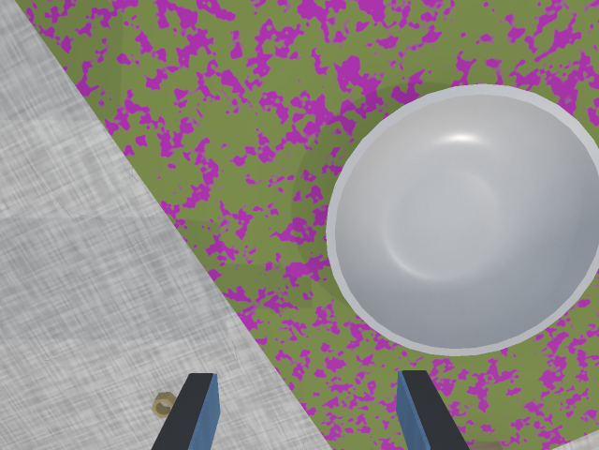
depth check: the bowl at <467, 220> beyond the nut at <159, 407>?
No
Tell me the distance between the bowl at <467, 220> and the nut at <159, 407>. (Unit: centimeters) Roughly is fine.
They're about 15 cm apart.
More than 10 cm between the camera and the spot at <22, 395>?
Yes
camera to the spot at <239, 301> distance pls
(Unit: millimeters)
About 170 mm.
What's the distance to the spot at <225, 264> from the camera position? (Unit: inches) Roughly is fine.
It's roughly 7 in from the lens.
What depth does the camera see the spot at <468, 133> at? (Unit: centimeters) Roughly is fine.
Roughly 14 cm.
